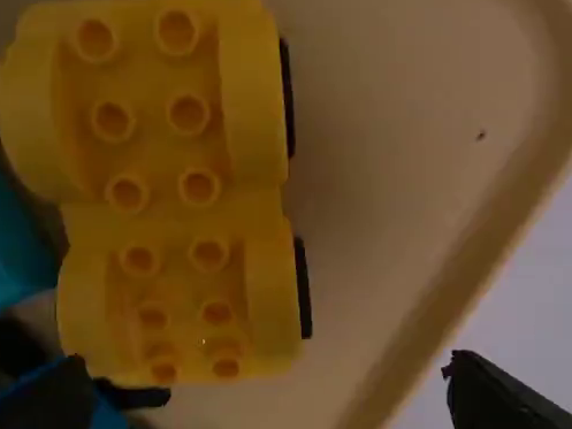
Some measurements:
Would the wooden tray at (447, 69) be cut away before the middle if you cropped the photo bit by bit from its right side?
yes
After the wrist spins the camera 180 degrees about its viewing axis, where does the wooden tray at (447, 69) appear, left or right?
left
